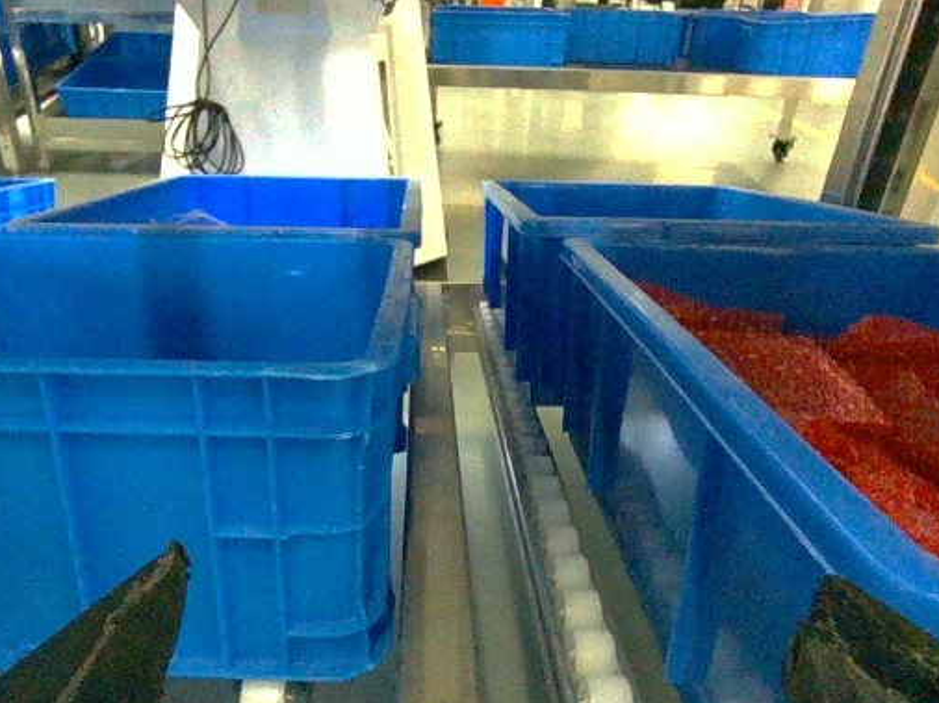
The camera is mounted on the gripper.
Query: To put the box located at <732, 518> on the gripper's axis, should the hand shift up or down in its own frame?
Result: down
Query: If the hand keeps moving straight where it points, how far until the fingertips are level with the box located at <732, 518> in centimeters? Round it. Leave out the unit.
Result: 16
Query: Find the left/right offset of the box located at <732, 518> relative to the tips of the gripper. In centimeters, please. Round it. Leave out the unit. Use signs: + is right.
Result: 12
